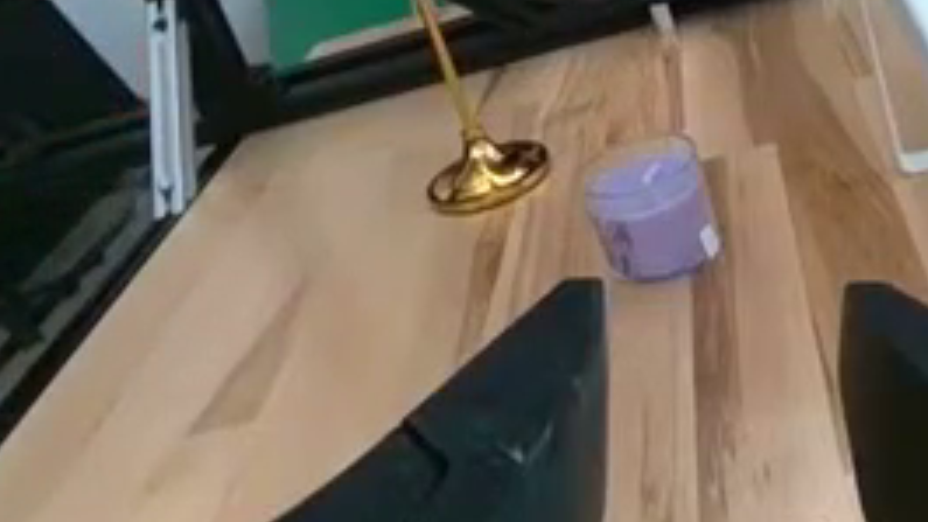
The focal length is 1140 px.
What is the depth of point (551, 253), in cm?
51.7
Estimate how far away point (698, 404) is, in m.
0.387
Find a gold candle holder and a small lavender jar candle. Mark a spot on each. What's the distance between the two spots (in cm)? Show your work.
Gold candle holder: pixel (492, 176), depth: about 59.8 cm
Small lavender jar candle: pixel (649, 197), depth: about 45.5 cm
Difference in the image plane: about 8.1 cm
Depth difference = 59.8 - 45.5 = 14.3 cm
Distance = sqrt(difference in the image plane^2 + depth difference^2) = sqrt(8.1^2 + 14.3^2) = 16.4 cm
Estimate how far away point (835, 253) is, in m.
0.447
